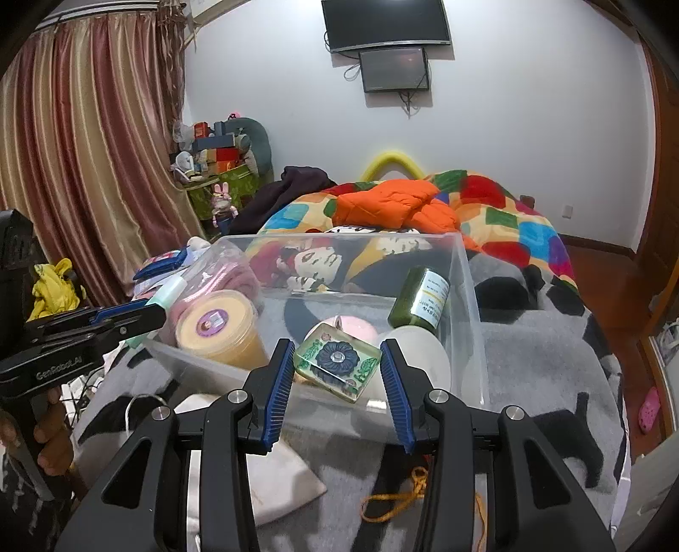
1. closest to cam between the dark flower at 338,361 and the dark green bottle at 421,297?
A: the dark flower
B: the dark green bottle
A
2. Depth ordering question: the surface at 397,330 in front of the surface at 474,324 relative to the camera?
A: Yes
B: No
B
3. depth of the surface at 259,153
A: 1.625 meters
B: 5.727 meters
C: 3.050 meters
A
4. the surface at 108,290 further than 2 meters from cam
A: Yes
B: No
B
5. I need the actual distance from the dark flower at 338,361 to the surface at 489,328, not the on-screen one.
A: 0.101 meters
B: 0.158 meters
B
